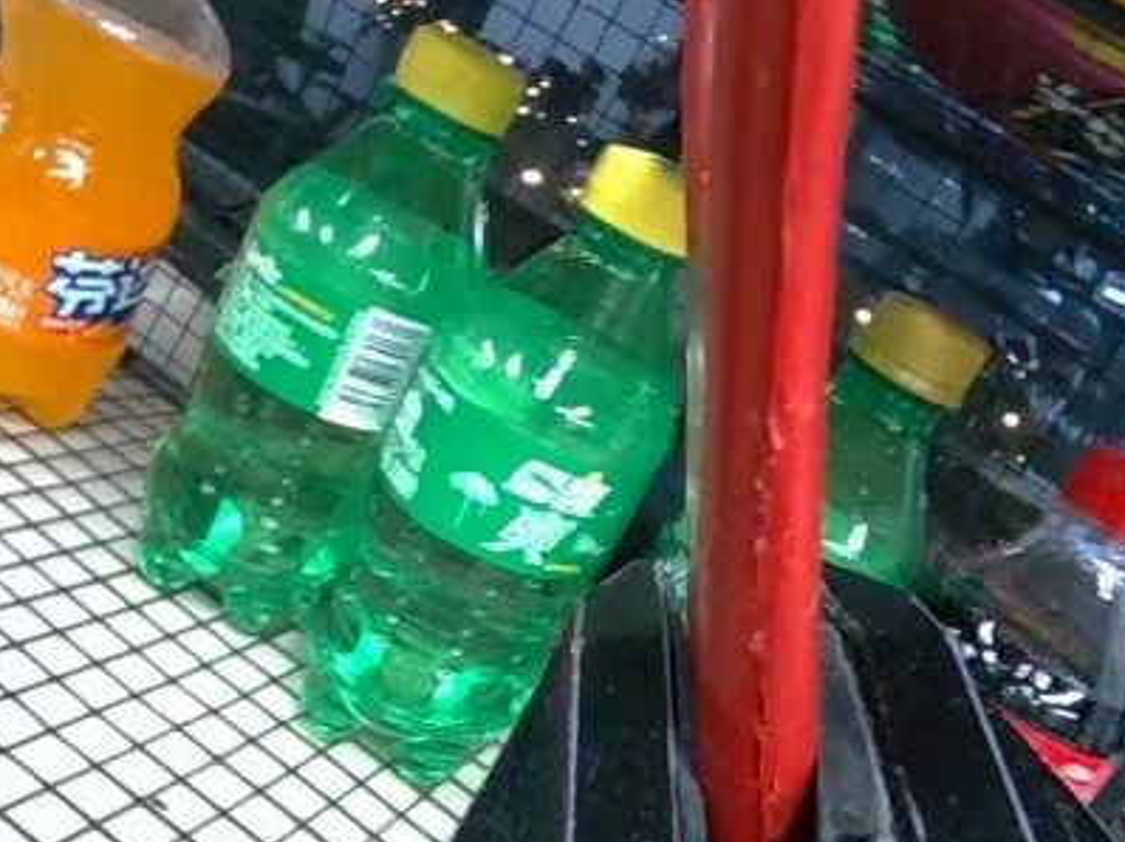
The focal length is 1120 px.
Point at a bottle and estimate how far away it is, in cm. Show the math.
Position in the image: (360, 252)
Opposite edges: (195, 579), (475, 46)
Size in the image = √((475 - 195)² + (579 - 46)²) = 602 px
Real size ≈ 15.5 cm
Distance from the camera = focal length · real size / size in the image = 1120 · 15.5 / 602 = 28.8 cm
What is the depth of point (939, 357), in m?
0.261
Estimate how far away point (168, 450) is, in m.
0.295
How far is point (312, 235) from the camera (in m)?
0.268
